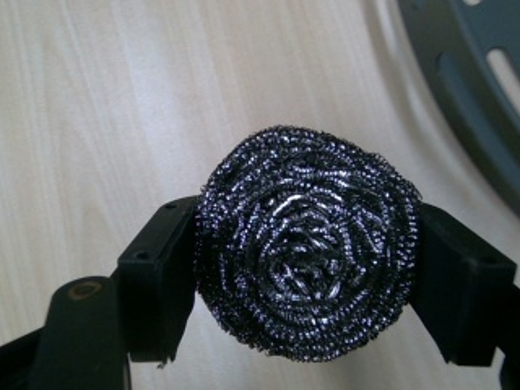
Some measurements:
1. narrower than 3cm, the round steel-wool scourer?
No
